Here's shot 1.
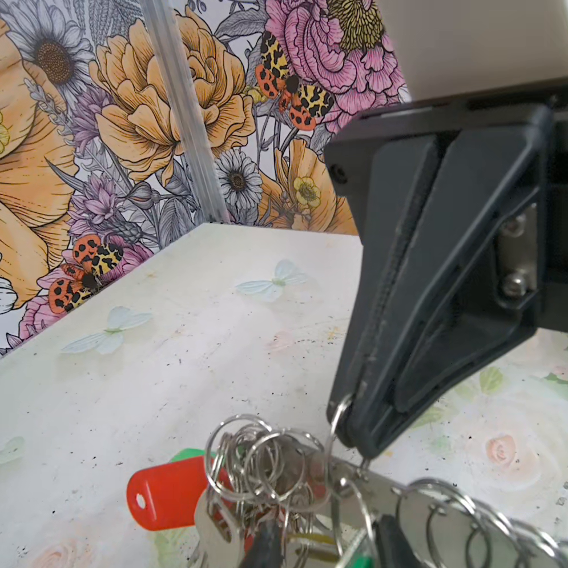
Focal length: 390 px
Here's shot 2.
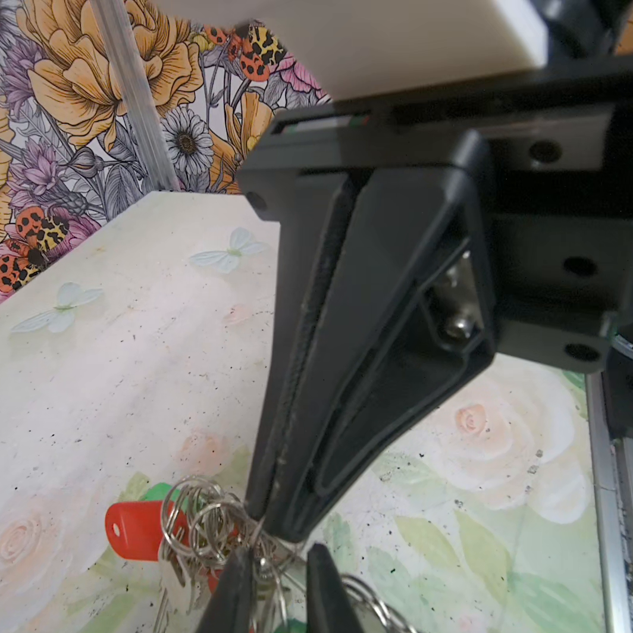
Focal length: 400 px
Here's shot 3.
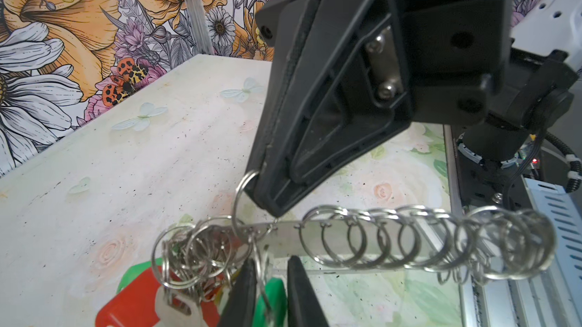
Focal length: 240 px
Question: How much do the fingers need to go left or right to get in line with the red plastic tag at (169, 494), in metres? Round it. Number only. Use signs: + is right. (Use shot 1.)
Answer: -0.06

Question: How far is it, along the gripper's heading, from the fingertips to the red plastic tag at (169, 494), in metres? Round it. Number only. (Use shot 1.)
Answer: 0.04

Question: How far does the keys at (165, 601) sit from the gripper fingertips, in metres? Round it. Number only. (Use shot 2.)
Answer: 0.22

